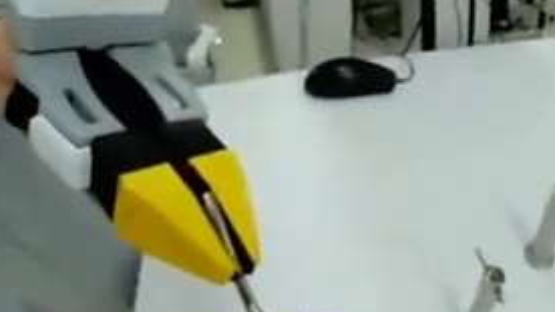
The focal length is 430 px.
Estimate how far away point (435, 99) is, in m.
0.45
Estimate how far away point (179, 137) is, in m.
0.17
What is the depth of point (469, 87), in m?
0.46
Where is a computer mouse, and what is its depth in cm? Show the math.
Position in the image: (344, 73)
Edge pixels: (303, 81), (394, 73)
Size in the image = √((394 - 303)² + (81 - 73)²) = 91 px
Actual size ≈ 11.0 cm
Distance from the camera = focal length · actual size / size in the image = 430 · 11.0 / 91 = 52.0 cm
